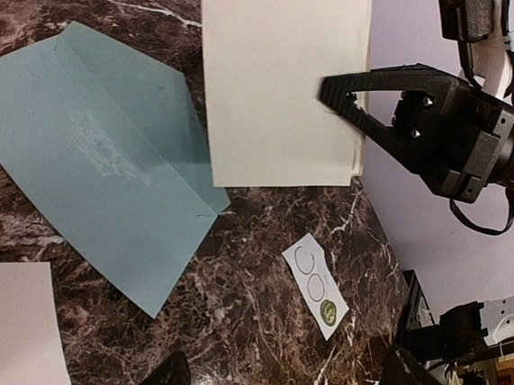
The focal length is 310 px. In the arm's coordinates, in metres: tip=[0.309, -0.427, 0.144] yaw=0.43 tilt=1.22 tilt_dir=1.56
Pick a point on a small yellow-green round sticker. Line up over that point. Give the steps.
Small yellow-green round sticker: pixel (327, 308)
Spot straight below the gripper: (133, 364)
Error right in the image ≈ 0.218 m
Error up in the image ≈ 0.085 m
Image right, in the arm's axes = (cos(yaw), sin(yaw)) = (cos(0.43), sin(0.43)) = (0.909, 0.417)
Image up, in the arm's axes = (-sin(yaw), cos(yaw)) = (-0.417, 0.909)
Move = error right × image right + error up × image up = 0.218 × (0.909, 0.417) + 0.085 × (-0.417, 0.909) = (0.163, 0.168) m
Target = tip + move = (0.309, -0.427) + (0.163, 0.168) = (0.472, -0.259) m
Distance to move = √(0.163² + 0.168²) = 0.234 m
Lined up before the move (within 0.02 m)? 0.234 ≥ 0.02, so no
